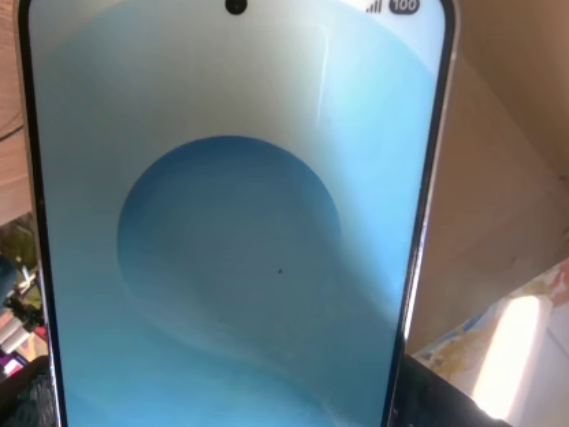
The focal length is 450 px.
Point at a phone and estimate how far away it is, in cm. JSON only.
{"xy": [233, 93], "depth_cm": 7.2}
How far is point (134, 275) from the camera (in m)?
0.082
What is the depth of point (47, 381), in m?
0.085
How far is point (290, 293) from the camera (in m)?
0.083
